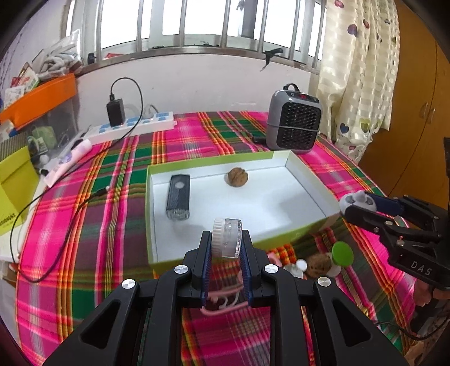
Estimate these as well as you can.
Which is it in the photo: is the small white bottle located at <299, 267> to the left or to the right of the white lid? Right
Tell me whether the power strip has to head closer to the camera or farther from the camera to reach the grey dome-shaped gadget. Closer
Moving the white lid so it sits at the green-capped bottle located at <342, 253>: farther from the camera, or closer to the camera? Farther
If the power strip were picked up and set down at the small white bottle located at <299, 267>, which way would it have moved across the image: left or right? Right
How does the black flashlight compare with the power strip in distance from the camera? Answer closer or farther. Closer
